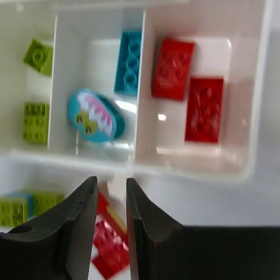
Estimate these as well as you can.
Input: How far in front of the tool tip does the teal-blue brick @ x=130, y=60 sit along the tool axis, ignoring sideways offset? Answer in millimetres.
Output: 155
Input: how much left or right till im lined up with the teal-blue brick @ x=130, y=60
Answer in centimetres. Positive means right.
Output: +1.4
